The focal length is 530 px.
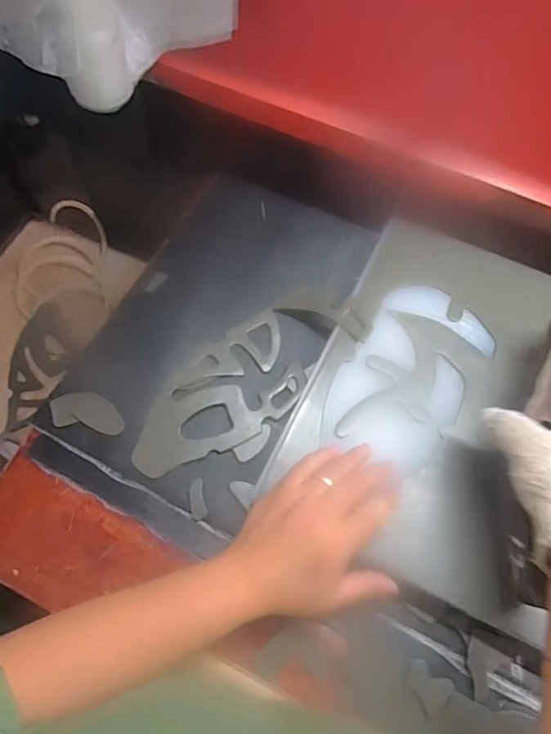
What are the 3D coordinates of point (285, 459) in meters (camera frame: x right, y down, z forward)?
(0.009, 0.079, 0.454)

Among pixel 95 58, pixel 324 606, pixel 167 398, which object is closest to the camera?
pixel 95 58

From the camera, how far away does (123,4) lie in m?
0.357

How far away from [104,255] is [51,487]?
0.501 m

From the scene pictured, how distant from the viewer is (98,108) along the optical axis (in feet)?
1.145

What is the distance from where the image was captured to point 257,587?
384mm

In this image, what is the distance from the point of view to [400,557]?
44.1 centimetres

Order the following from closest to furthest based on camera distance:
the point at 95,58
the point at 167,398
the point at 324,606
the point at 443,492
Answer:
the point at 95,58, the point at 324,606, the point at 443,492, the point at 167,398

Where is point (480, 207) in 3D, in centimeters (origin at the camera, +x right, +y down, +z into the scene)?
(20.2, -15.7, 52.5)

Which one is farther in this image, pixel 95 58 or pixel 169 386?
pixel 169 386

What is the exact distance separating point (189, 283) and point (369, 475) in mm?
273

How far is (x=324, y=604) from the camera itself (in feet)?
1.265

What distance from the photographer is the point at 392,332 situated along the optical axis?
500 millimetres

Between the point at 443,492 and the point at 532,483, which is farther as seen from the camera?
the point at 443,492

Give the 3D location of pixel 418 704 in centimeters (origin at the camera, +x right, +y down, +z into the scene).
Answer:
(10.9, 25.7, 40.5)

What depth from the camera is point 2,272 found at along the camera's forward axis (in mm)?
852

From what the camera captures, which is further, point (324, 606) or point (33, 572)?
point (33, 572)

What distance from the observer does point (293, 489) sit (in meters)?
0.417

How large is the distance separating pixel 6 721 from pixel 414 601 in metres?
0.295

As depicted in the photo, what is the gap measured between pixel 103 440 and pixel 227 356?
0.139 m

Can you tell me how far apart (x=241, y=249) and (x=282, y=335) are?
4.55 inches

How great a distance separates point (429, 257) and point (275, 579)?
13.43 inches

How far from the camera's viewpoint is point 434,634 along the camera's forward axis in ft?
1.381
